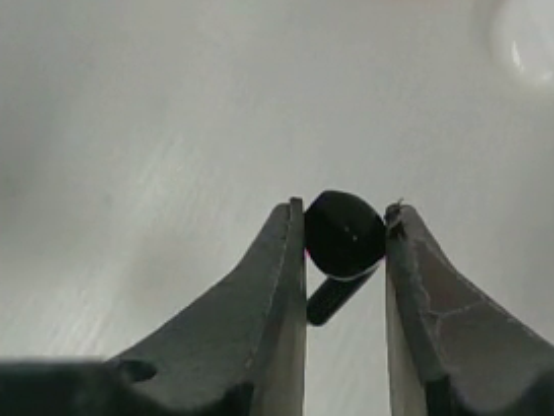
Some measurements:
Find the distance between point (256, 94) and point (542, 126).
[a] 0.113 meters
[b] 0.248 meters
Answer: a
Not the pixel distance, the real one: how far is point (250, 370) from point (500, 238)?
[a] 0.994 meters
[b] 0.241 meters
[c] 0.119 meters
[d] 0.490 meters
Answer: b
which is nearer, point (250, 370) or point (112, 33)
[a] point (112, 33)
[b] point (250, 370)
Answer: b
